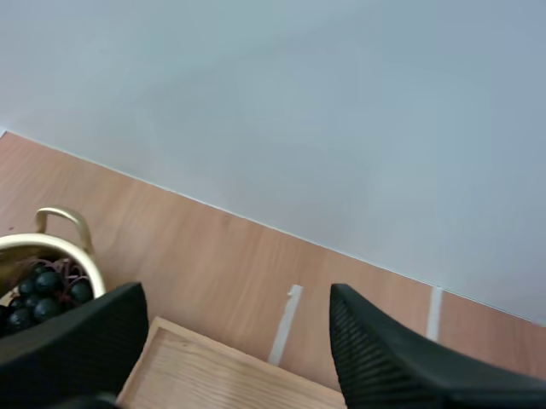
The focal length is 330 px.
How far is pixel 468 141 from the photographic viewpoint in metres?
0.210

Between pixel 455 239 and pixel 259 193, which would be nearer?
pixel 455 239

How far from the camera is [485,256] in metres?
0.315

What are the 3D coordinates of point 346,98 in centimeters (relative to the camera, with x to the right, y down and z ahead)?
(4.7, -7.2, 21.6)

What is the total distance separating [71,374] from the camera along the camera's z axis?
0.075 meters

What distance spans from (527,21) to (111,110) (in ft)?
1.066

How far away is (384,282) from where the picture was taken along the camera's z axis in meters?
0.403

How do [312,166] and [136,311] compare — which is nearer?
[136,311]

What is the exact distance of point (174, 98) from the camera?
0.274 metres

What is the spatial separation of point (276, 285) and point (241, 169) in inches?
5.75

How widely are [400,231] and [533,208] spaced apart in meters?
0.112

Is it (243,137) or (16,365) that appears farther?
(243,137)

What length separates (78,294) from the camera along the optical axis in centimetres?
31.5

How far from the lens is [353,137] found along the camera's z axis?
0.797ft

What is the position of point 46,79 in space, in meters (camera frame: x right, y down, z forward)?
(-0.220, -0.124, 0.315)

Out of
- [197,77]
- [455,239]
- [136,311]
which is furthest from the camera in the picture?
[455,239]

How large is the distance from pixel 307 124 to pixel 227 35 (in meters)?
0.083

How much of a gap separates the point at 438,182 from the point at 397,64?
10.8cm

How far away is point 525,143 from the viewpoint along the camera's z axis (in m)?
0.198

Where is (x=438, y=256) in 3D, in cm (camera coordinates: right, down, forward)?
(17.1, 5.1, 34.4)

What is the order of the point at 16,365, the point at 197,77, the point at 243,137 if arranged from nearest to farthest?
the point at 16,365, the point at 197,77, the point at 243,137

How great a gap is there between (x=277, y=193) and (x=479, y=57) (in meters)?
0.217

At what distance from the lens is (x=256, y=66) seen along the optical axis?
8.60 inches
